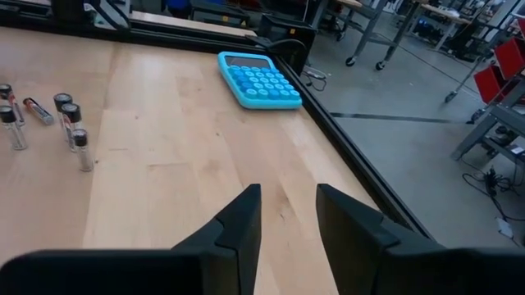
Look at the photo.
(1) Is the separation between the calculator and the tool tip below 78 cm?
a: No
b: Yes
Solution: b
(2) Is the separation between the small dark cylindrical battery at (8, 117) and the tool tip below 50 cm?
a: Yes
b: No
Solution: a
